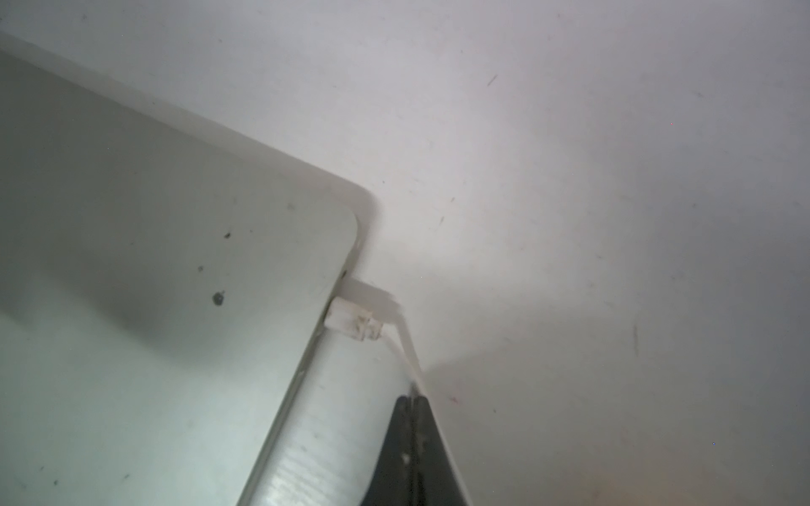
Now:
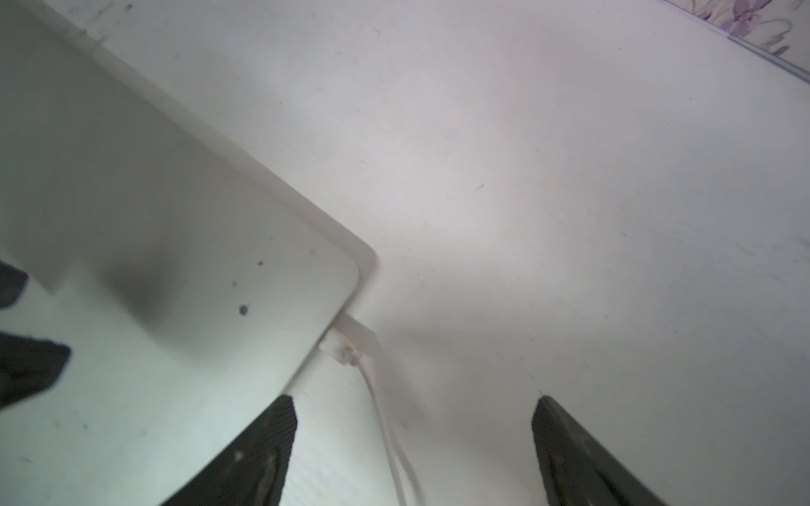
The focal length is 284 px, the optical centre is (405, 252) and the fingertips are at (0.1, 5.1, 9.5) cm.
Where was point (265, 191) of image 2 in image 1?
[218, 150]
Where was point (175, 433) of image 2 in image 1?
[165, 469]
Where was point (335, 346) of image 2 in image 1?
[345, 319]
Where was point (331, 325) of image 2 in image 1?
[334, 295]
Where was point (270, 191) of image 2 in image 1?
[225, 147]
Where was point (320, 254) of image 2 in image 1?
[302, 209]
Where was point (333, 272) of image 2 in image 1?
[324, 228]
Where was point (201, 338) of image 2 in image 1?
[184, 342]
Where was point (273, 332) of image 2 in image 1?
[262, 318]
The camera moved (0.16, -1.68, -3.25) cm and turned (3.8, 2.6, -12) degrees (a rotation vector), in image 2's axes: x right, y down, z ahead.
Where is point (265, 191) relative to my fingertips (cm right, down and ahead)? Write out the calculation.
Same point in image 1: (218, 150)
Lens distortion: small
Without the rotation = (218, 150) rotated by (-3.8, -2.6, 12) degrees = (228, 130)
Parallax in y = 130 - 191 = -61 px
Pixels from centre = 130 - 252 = -122 px
Depth = (focal length · move down - pixels from centre · move ahead) / parallax = (284 · (-1.68) - (-122) · (-3.25)) / (-61) = (-477.12 - 396.5) / (-61) = -873.62 / (-61) = 14.3 cm
Right of the camera ≈ -7.1 cm
Down from the camera ≈ -2.8 cm
Offset = (right, down, depth) - fingertips = (-7.1, -2.8, 14.3) - (0.1, 5.1, 9.5) = (-7.2, -7.9, 4.8) cm
Between the fingers? no
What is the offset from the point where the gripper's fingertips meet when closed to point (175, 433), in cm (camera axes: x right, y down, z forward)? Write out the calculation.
Same point in image 1: (165, 469)
Lens distortion: small
Without the rotation = (165, 469) rotated by (-3.8, -2.6, 12) degrees = (82, 448)
Parallax in x = 82 - 175 = -93 px
Pixels from centre = 82 - 405 = -323 px
Depth = (focal length · move right - pixels from centre · move ahead) / parallax = (284 · 0.16 - (-323) · (-3.25)) / (-93) = (45.44 - 1049.75) / (-93) = -1004.31 / (-93) = 10.8 cm
Right of the camera ≈ -8.8 cm
Down from the camera ≈ 6.5 cm
Offset = (right, down, depth) - fingertips = (-8.8, 6.5, 10.8) - (0.1, 5.1, 9.5) = (-8.9, 1.4, 1.3) cm
Between the fingers? no
